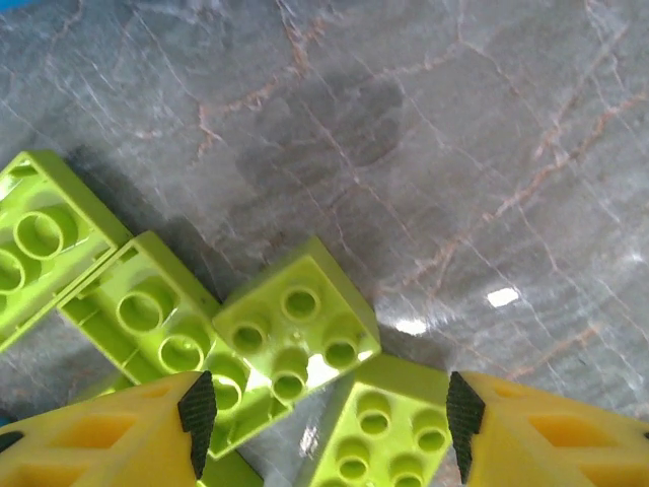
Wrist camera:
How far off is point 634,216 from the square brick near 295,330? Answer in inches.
3.8 inches.
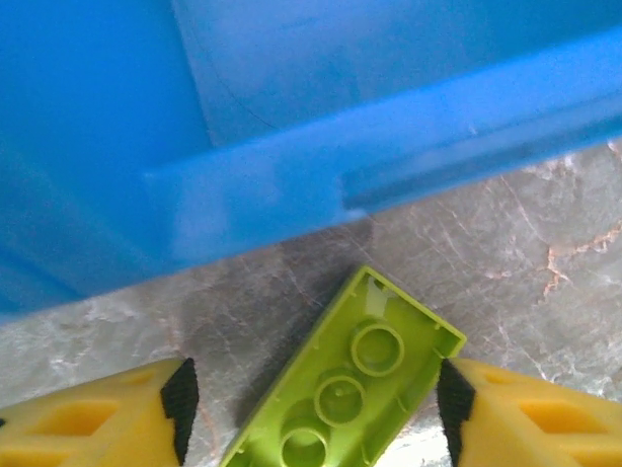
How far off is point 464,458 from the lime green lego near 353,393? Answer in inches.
1.2 inches.
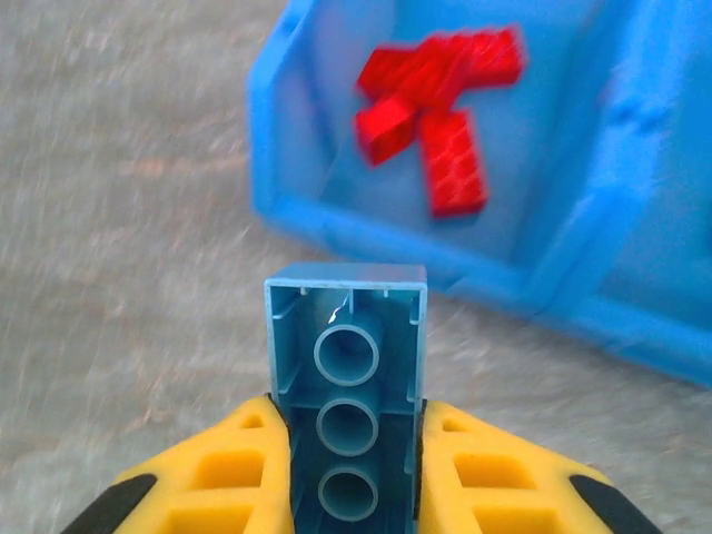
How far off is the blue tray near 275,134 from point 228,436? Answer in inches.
6.0 inches.
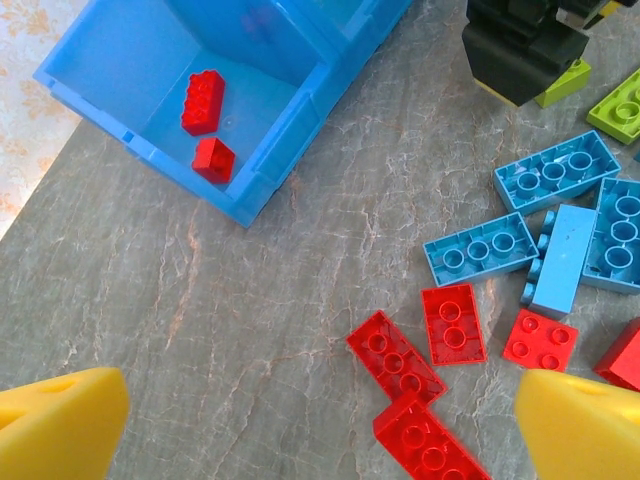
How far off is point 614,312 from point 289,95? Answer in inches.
12.3 inches.
